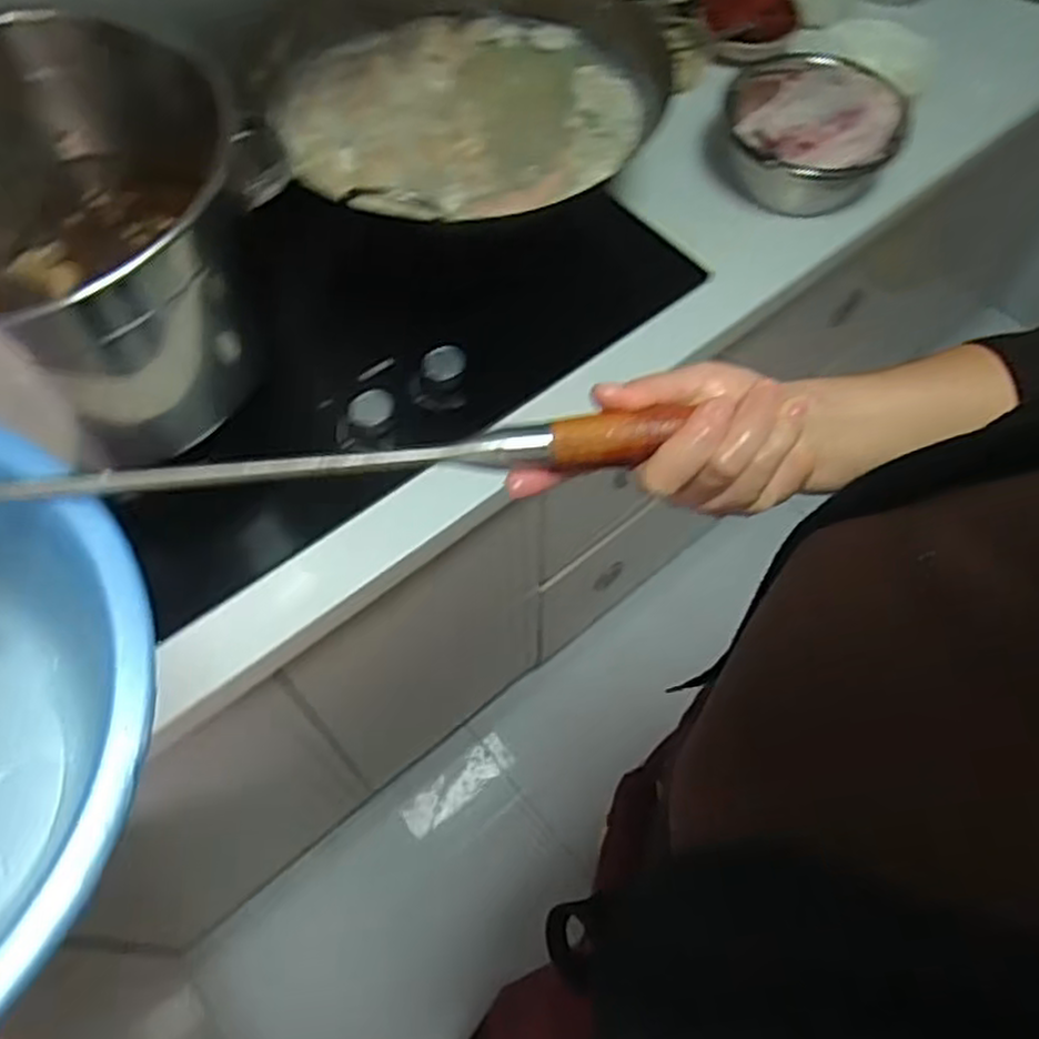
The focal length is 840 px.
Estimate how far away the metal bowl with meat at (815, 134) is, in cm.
97.7
